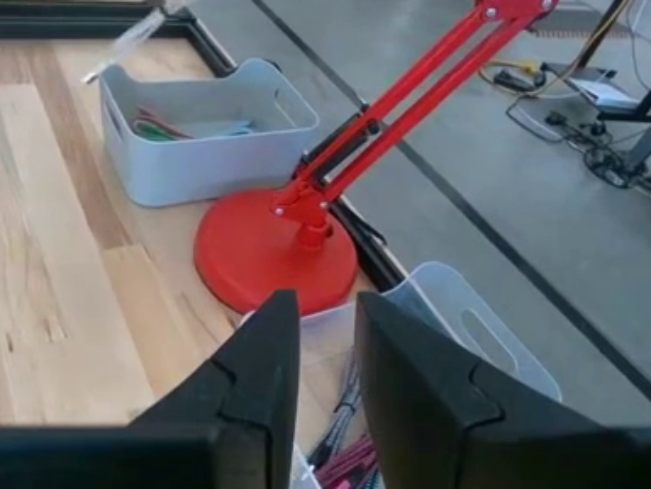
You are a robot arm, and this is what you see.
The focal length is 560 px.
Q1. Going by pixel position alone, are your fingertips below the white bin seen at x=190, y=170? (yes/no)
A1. Yes.

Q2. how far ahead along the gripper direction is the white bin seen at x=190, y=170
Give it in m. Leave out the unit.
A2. 0.396

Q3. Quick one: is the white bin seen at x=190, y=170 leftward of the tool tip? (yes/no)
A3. Yes.

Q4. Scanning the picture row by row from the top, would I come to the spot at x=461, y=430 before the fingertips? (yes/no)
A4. No.

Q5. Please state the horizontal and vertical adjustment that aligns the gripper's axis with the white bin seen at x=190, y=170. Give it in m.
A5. left 0.088, down 0.081

